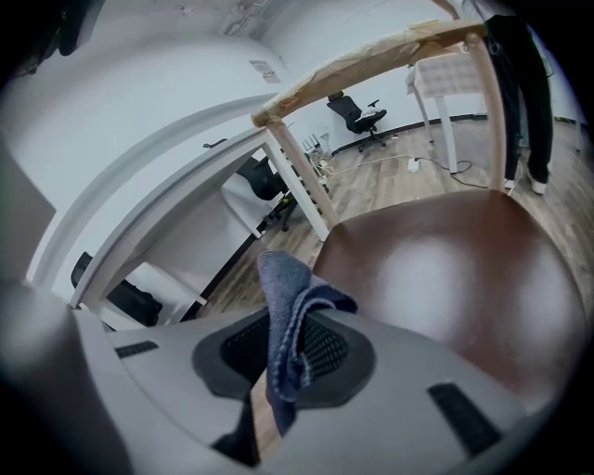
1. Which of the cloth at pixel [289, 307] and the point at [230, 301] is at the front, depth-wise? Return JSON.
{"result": "cloth at pixel [289, 307]"}
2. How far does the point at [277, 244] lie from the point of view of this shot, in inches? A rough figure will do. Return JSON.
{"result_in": 49}
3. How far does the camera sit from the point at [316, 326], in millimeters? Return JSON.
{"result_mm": 78}
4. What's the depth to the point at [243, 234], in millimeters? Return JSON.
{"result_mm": 1509}
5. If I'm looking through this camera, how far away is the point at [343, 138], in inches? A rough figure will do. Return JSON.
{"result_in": 92}
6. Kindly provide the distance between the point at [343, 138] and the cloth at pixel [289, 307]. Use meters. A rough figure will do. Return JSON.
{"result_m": 3.21}
